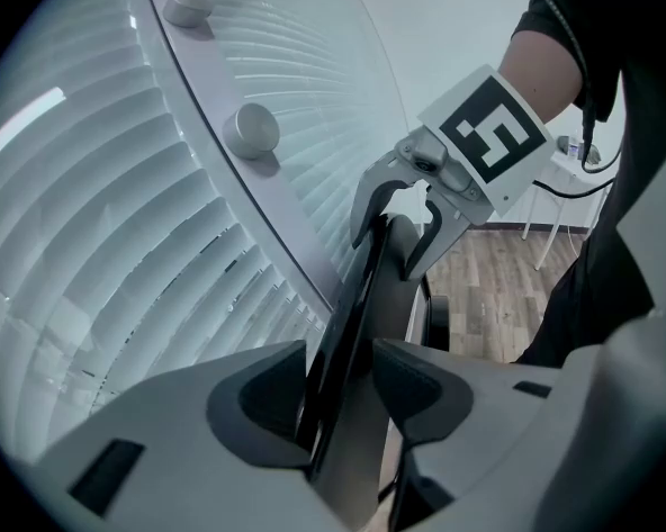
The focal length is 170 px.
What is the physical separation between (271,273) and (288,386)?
10.8cm

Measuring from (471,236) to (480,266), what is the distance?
0.308 metres

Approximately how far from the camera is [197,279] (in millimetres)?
111

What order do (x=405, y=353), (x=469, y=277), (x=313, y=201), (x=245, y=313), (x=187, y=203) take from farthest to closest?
(x=469, y=277), (x=313, y=201), (x=245, y=313), (x=187, y=203), (x=405, y=353)

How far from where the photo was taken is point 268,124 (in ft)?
0.262

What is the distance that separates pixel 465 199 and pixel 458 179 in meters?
0.022

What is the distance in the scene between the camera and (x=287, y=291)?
185 millimetres

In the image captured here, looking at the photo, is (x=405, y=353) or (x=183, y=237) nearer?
(x=405, y=353)

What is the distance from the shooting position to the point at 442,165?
0.105 m

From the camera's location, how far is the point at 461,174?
10.6cm

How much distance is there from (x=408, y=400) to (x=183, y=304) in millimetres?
154

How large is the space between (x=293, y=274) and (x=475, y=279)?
1.228 m

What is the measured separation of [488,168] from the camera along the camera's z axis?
3.11 inches

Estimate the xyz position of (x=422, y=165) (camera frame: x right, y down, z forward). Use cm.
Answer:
(7.3, -8.2, 11.6)

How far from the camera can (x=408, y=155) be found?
12.6 centimetres

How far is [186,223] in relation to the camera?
0.100m

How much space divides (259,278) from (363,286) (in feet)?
0.318

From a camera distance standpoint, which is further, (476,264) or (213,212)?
(476,264)

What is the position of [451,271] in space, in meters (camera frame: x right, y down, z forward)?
(0.815, 0.044, 1.029)

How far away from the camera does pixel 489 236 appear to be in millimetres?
1072

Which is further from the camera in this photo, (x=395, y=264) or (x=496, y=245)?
(x=496, y=245)

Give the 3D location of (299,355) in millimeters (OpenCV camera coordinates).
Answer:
(-20, 53, 93)

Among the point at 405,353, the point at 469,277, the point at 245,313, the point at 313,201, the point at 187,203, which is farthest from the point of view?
the point at 469,277
